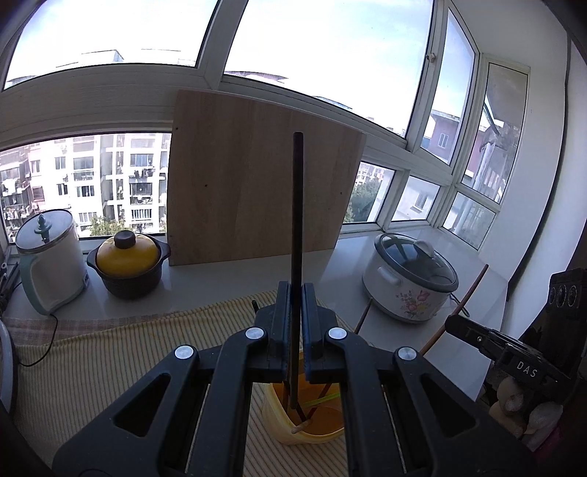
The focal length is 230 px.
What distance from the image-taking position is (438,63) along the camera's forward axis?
2.163 ft

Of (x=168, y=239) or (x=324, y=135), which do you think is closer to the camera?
(x=168, y=239)

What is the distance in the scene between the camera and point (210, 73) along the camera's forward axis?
36.0 cm

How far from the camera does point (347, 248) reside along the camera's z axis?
0.817m

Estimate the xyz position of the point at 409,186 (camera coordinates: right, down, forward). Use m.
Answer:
(0.631, -0.249, 1.109)

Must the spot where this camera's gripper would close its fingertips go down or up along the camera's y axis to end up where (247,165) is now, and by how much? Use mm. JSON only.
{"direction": "up", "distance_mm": 185}

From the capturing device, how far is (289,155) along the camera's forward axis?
1.738 ft

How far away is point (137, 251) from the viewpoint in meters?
0.362

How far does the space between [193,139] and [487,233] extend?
168.3 centimetres

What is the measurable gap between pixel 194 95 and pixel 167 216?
10.17 inches

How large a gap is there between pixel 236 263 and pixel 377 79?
31.52 inches

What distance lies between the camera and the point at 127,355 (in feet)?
0.843

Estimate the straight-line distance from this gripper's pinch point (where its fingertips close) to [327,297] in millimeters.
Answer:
451

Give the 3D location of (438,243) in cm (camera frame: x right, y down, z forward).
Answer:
(88.0, 6.7, 117.6)

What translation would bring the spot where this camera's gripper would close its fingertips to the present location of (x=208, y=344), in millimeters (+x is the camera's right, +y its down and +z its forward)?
(-150, 163, 212)

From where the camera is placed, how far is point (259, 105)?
0.430 m

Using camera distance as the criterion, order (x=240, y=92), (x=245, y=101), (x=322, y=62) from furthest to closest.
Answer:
(x=322, y=62) → (x=240, y=92) → (x=245, y=101)

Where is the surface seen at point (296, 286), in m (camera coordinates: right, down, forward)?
(0.001, 0.028, 0.116)

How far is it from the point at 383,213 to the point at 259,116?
81.1cm

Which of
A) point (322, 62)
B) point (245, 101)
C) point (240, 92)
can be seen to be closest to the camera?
point (245, 101)

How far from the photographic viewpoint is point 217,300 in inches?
17.63

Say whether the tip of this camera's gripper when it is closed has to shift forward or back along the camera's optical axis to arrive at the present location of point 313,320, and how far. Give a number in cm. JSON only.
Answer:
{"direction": "back", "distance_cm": 4.4}

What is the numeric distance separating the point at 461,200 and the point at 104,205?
1.911 metres

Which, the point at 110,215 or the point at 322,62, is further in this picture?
the point at 322,62

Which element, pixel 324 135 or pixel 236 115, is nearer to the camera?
pixel 236 115

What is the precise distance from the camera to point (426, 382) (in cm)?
5.1

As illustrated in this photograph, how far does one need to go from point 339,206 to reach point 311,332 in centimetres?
65.8
